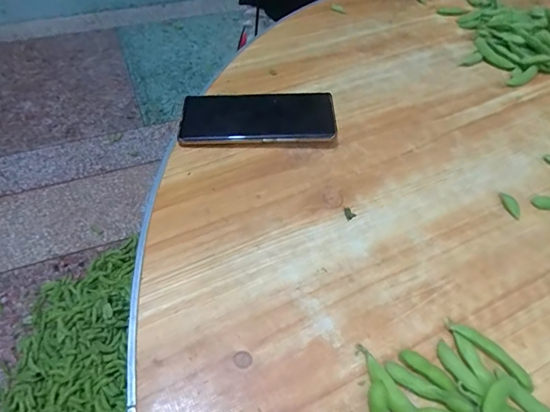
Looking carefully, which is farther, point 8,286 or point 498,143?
point 8,286

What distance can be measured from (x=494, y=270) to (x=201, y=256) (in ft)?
0.807

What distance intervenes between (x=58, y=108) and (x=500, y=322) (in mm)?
1389

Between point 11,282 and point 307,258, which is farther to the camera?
point 11,282

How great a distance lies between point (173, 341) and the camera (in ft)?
0.935

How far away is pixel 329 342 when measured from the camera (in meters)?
0.288

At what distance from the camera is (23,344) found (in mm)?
963

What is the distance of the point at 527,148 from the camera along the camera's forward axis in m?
0.418

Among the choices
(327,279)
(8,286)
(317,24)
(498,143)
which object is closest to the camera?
(327,279)

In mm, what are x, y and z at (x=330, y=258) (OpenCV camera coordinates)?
(47, 45, 333)

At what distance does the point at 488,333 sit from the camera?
0.968 ft

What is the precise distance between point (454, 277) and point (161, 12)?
5.271 ft

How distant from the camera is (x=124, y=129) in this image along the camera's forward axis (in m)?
1.349

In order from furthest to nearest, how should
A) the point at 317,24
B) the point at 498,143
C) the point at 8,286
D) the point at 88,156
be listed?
the point at 88,156, the point at 8,286, the point at 317,24, the point at 498,143

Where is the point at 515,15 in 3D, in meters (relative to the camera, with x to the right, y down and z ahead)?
(0.323, -0.257, 0.528)

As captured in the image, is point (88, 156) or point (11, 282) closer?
point (11, 282)

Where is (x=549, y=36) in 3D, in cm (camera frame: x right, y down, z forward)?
(34.3, -21.3, 49.1)

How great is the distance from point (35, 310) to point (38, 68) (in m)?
0.827

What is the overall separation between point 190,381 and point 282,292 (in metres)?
0.093

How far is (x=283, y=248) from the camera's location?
0.337 m

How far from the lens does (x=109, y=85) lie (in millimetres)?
1402

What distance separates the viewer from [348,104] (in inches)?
17.78

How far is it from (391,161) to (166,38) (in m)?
1.370
